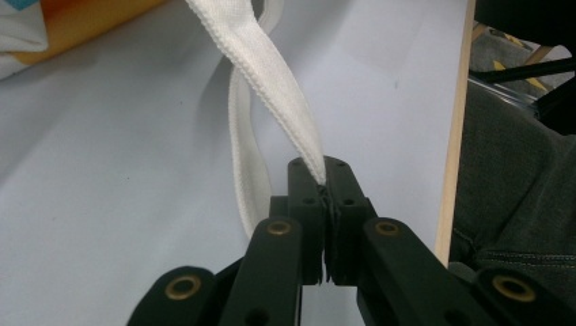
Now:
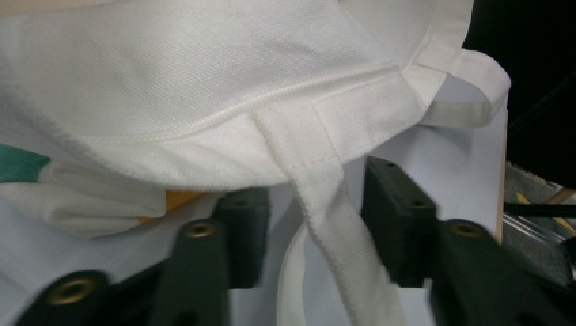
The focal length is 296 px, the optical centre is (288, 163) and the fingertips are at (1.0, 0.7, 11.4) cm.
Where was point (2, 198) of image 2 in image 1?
out of view
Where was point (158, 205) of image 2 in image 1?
[34, 34]
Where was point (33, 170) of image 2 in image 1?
out of view
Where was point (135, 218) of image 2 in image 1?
[6, 53]
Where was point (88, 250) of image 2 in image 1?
out of view
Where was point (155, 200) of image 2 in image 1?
[26, 26]
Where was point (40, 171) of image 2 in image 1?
out of view
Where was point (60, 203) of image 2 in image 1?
out of view
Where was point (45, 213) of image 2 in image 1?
out of view
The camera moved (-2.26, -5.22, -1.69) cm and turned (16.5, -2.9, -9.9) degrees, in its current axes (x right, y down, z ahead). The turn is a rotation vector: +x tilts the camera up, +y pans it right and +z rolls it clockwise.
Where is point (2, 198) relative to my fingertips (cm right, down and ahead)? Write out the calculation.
Same point in image 1: out of view, so can't triangulate
Estimated depth ≈ 14.9 cm
Right of the camera ≈ -14.6 cm
Down from the camera ≈ 1.8 cm
Offset = (right, down, depth) - fingertips = (-14.6, 1.8, 14.9) - (1.0, 0.7, 11.4) = (-15.6, 1.1, 3.5) cm
If I closed now, would that point be between the fingertips? no
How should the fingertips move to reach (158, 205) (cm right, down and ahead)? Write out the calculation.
Same point in image 1: (34, 34)
Lens distortion: small
Corrected for the turn = (34, 34) rotated by (-16.5, 2.9, 9.9) degrees = (96, 95)
Disparity in y = 95 - 205 = -110 px
Pixels from centre = 95 - 163 = -68 px
Depth = (focal length · move down - pixels from centre · move ahead) / disparity = (296 · (-5.22) - (-68) · (-1.69)) / (-110) = (-1545.12 - 114.92) / (-110) = -1660.04 / (-110) = 15.1 cm
Right of the camera = (x - centre x) · depth / focal length = (158 - 288) · 15.1 / 296 = -6.6 cm
Down from the camera = (y - centre y) · depth / focal length = (205 - 163) · 15.1 / 296 = 2.1 cm
Offset = (right, down, depth) - fingertips = (-6.6, 2.1, 15.1) - (1.0, 0.7, 11.4) = (-7.6, 1.4, 3.7) cm
If I closed now, would that point be between the fingertips? no
